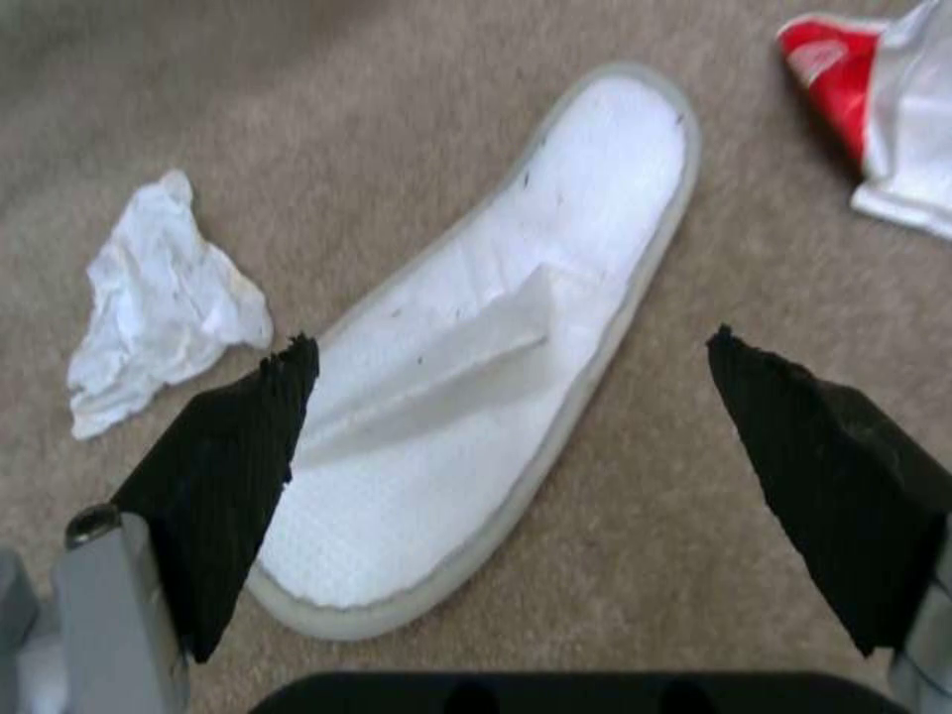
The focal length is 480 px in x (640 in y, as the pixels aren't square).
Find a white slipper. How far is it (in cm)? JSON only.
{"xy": [477, 378], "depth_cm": 19.2}
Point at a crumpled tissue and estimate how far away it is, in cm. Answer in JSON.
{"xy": [159, 298], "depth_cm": 24.6}
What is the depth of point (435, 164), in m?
0.277
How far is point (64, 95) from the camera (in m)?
0.325
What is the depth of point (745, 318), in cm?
22.5
